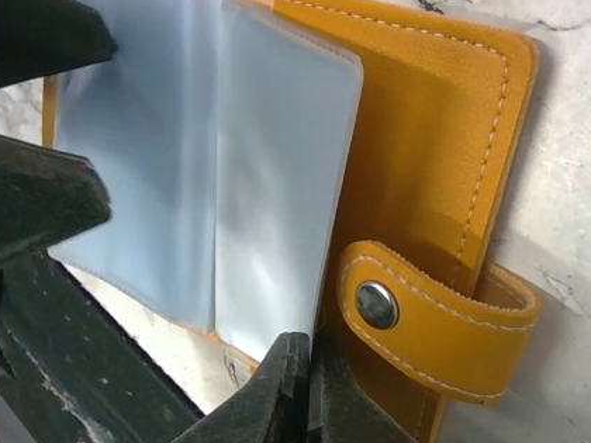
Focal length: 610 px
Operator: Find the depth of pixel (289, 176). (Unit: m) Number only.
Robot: 0.137
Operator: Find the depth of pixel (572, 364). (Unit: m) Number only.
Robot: 0.110
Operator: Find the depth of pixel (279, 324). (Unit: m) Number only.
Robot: 0.151
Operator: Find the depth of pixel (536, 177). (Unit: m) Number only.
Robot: 0.107
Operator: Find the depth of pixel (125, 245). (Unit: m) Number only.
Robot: 0.189
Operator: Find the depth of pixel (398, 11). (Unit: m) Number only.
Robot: 0.116
